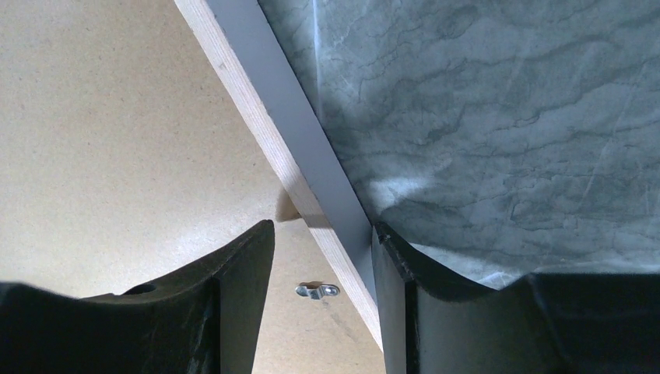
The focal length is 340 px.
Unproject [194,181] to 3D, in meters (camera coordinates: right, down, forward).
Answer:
(-0.078, -0.002, 0.184)

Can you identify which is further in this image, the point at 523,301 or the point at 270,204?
the point at 270,204

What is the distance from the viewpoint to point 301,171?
128 millimetres

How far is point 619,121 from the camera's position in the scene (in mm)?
81

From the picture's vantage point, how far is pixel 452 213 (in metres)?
0.12

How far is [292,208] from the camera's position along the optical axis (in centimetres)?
16.5

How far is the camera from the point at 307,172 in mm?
130

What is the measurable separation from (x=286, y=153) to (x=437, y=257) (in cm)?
7.6

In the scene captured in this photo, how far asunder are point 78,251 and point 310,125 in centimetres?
27.9

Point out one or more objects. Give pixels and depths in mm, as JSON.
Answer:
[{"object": "panel", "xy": [117, 116], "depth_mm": 183}, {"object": "metal turn clip", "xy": [317, 292], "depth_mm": 193}]

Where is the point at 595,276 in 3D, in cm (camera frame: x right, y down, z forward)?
(2.6, 0.9, 3.4)

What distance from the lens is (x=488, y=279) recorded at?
0.438 ft

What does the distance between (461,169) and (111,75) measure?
0.567 feet

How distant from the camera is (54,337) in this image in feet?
0.12

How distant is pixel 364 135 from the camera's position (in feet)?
0.42

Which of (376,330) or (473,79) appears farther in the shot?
(376,330)

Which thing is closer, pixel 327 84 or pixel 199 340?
pixel 199 340
